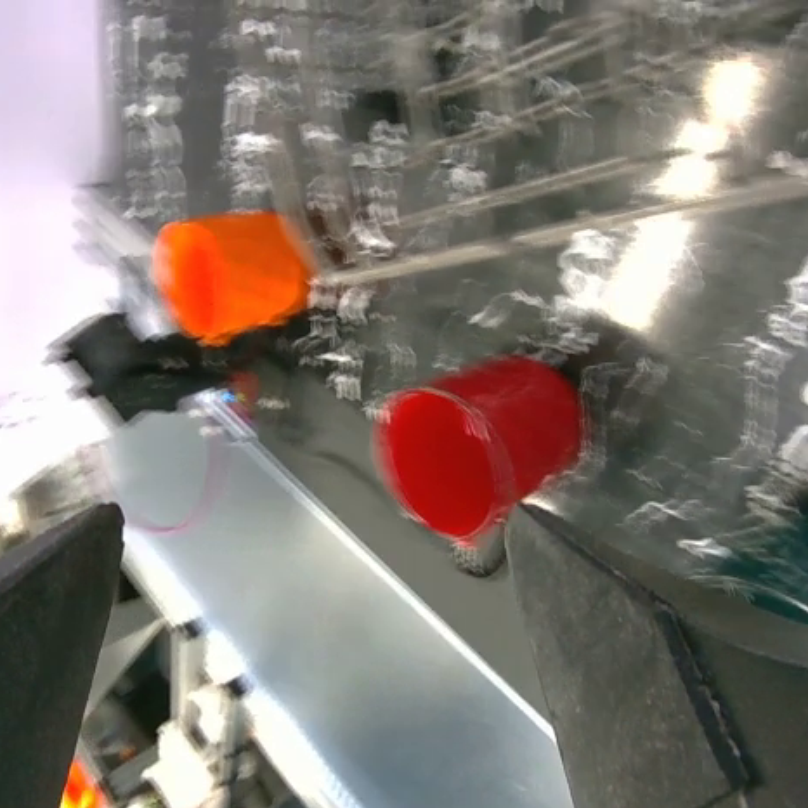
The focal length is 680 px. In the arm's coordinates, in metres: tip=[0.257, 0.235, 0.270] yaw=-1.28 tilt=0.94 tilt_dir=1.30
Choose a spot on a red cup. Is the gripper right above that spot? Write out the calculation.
Red cup: pixel (505, 399)
Spot straight below the gripper: (751, 306)
Gap right in the image ≈ -0.088 m
Gap up in the image ≈ -0.056 m
Image right, in the arm's axes = (cos(yaw), sin(yaw)) = (cos(-1.28), sin(-1.28)) = (0.287, -0.958)
Image up, in the arm's axes = (-sin(yaw), cos(yaw)) = (0.958, 0.287)
Move = gap right × image right + gap up × image up = -0.088 × (0.287, -0.958) + (-0.056) × (0.958, 0.287) = (-0.079, 0.068) m
New position = tip + move = (0.257, 0.235) + (-0.079, 0.068) = (0.178, 0.303) m
Distance to move = √((-0.079)² + 0.068²) = 0.104 m
Lined up (within 0.02 m)? 0.104 ≥ 0.02, so no
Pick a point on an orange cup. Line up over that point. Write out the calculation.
Orange cup: pixel (234, 273)
Spot straight below the gripper: (751, 306)
Gap right in the image ≈ -0.302 m
Gap up in the image ≈ -0.020 m (measured in the arm's xy plane; from this camera angle, the point appears above the landing spot)
Image right, in the arm's axes = (cos(yaw), sin(yaw)) = (cos(-1.28), sin(-1.28)) = (0.287, -0.958)
Image up, in the arm's axes = (-sin(yaw), cos(yaw)) = (0.958, 0.287)
Move = gap right × image right + gap up × image up = -0.302 × (0.287, -0.958) + (-0.020) × (0.958, 0.287) = (-0.106, 0.284) m
New position = tip + move = (0.257, 0.235) + (-0.106, 0.284) = (0.151, 0.519) m
Distance to move = √((-0.106)² + 0.284²) = 0.303 m
Lined up before the move (within 0.02 m)? 0.303 ≥ 0.02, so no
